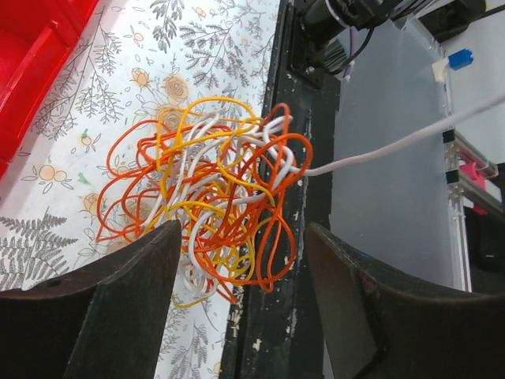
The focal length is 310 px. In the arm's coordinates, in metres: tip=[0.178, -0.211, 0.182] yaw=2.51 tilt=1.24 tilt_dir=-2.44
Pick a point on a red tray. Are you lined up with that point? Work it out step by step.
Red tray: pixel (41, 31)
Where the gripper would land if it went straight down: (141, 254)
Error right in the picture ~ -0.107 m
Error up in the picture ~ 0.167 m
Picture right, in the arm's axes = (cos(yaw), sin(yaw)) = (cos(2.51), sin(2.51)) = (-0.807, 0.590)
Picture up, in the arm's axes = (-sin(yaw), cos(yaw)) = (-0.590, -0.807)
Move = error right * picture right + error up * picture up = -0.107 * (-0.807, 0.590) + 0.167 * (-0.590, -0.807) = (-0.012, -0.198) m
New position = tip + move = (0.178, -0.211) + (-0.012, -0.198) = (0.166, -0.409) m
Length of the move = sqrt((-0.012)**2 + (-0.198)**2) = 0.198 m
Lined up (within 0.02 m)? 0.198 >= 0.02, so no
